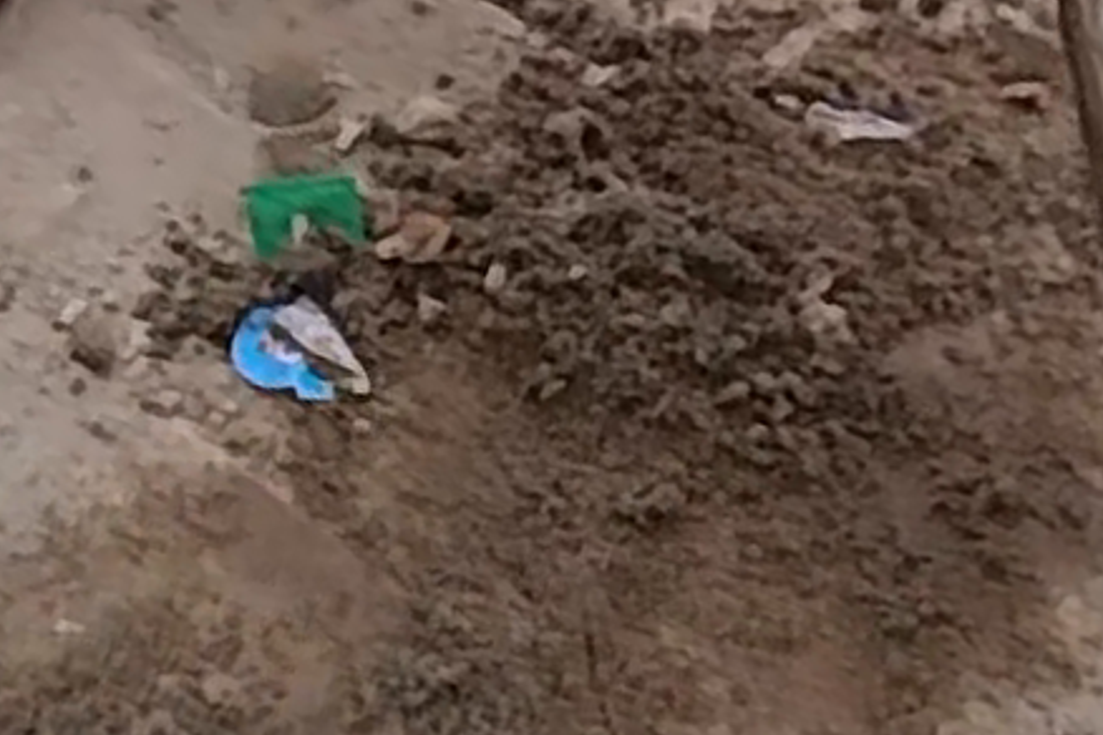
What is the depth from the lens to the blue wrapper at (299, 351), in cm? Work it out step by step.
Opposite edges: (227, 356), (357, 356)
Physical span across the view ≈ 4.4 cm
Span in the image = 357 - 227 = 130 px
Focal length ≈ 1750 px
Depth = focal length * physical span / span in the image = 1750 * 4.4 / 130 = 59.2 cm
